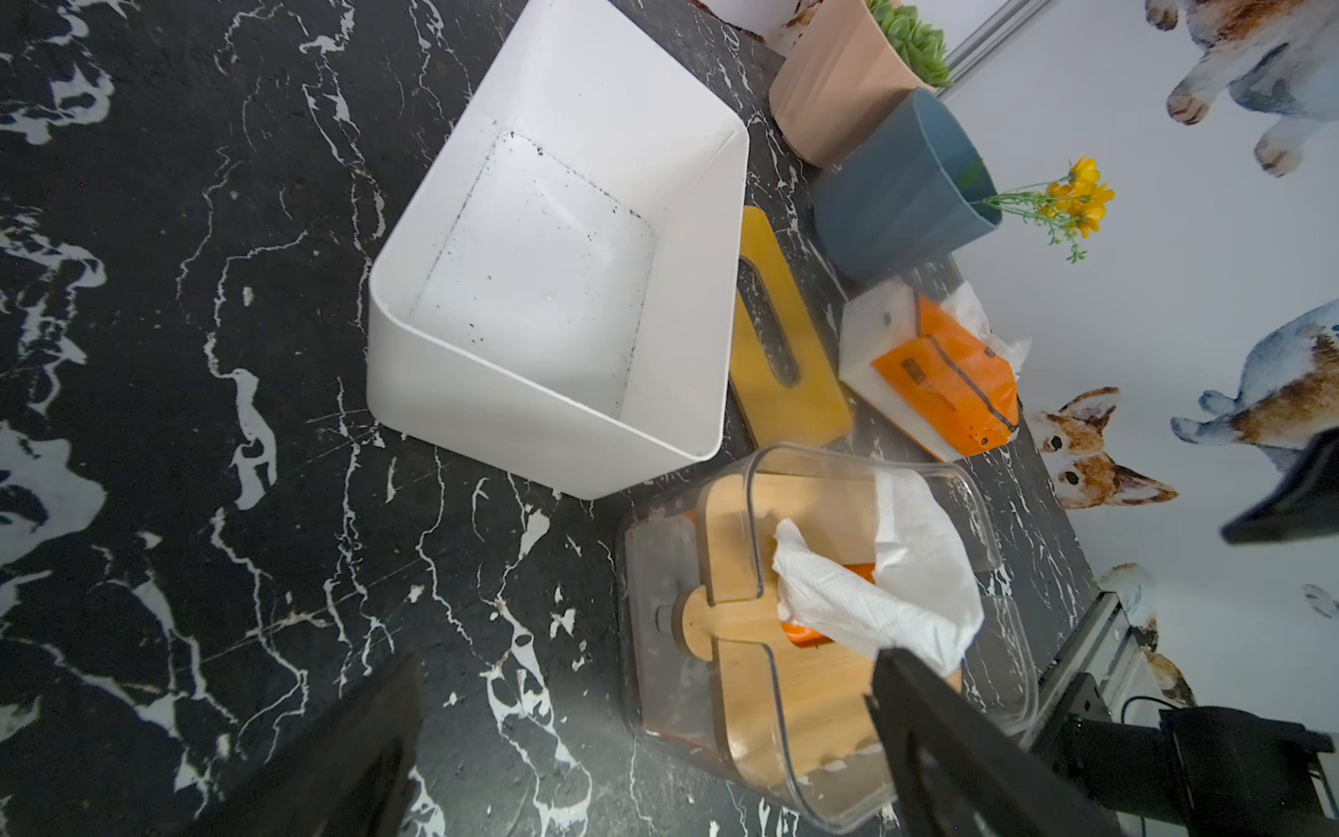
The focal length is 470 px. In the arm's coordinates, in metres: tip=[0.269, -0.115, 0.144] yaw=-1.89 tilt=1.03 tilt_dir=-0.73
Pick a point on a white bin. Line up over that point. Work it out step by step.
White bin: at (555, 268)
Where the gripper would land: (479, 656)
Gap right in the picture: about 0.013 m
Gap up in the picture: about 0.195 m
Picture right, in the arm's axes = (cos(yaw), sin(yaw)) = (cos(-1.89), sin(-1.89)) = (-0.314, -0.949)
Picture up, in the arm's axes = (-sin(yaw), cos(yaw)) = (0.949, -0.314)
Move = gap right * picture right + gap up * picture up = 0.013 * (-0.314, -0.949) + 0.195 * (0.949, -0.314) = (0.181, -0.074) m
Target = tip + move = (0.269, -0.115) + (0.181, -0.074) = (0.450, -0.189) m
Distance to move = sqrt(0.181^2 + (-0.074)^2) = 0.196 m
Lined up before moving (within 0.02 m)? 0.196 >= 0.02, so no
